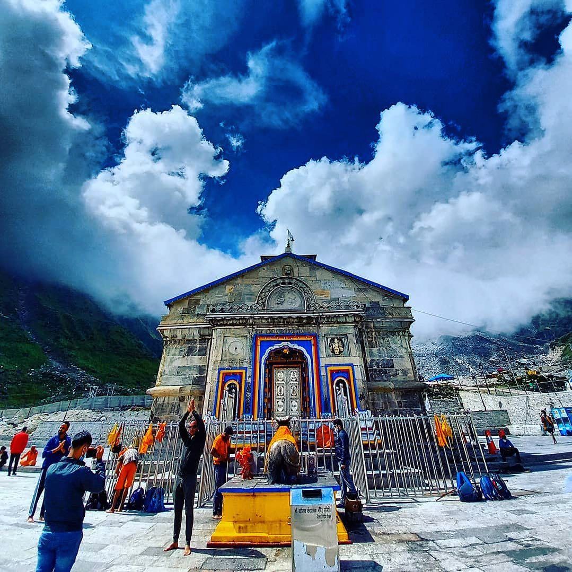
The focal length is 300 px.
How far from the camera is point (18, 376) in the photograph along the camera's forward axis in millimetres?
47688

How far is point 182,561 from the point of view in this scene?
4.12m

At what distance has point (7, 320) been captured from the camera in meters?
62.1

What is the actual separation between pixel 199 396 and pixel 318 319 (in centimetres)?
687

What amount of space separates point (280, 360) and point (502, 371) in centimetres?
5574

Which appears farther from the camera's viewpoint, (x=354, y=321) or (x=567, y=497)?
(x=354, y=321)

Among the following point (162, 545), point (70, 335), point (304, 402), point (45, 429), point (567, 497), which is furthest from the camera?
point (70, 335)

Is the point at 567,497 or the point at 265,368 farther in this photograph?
the point at 265,368

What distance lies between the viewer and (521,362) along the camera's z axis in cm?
7725

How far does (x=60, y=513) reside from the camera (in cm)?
285

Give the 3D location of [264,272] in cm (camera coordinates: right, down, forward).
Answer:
(-121, -78, 1717)

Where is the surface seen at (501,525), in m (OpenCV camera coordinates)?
(3.83, 4.24, 5.35)

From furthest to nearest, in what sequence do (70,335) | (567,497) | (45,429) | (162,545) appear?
1. (70,335)
2. (45,429)
3. (567,497)
4. (162,545)

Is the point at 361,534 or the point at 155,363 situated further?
the point at 155,363

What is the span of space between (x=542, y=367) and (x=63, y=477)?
80671mm

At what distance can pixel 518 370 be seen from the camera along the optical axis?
66.1m

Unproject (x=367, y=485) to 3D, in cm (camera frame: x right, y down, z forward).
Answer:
(203, 499, 753)

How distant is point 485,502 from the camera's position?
23.1ft

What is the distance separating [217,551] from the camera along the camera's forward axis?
454cm

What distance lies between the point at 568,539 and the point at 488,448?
1107 cm

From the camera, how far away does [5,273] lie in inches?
2963

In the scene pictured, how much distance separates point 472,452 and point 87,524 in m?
12.6

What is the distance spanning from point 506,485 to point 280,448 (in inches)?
257
